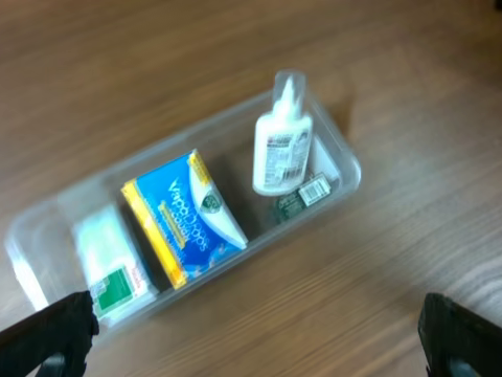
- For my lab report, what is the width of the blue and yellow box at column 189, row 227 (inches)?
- 3 in
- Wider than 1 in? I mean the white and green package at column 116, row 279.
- Yes
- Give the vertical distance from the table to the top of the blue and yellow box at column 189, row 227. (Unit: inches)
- 3 in
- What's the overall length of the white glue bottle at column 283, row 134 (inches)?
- 5 in
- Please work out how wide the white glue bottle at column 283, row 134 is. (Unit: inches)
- 2 in
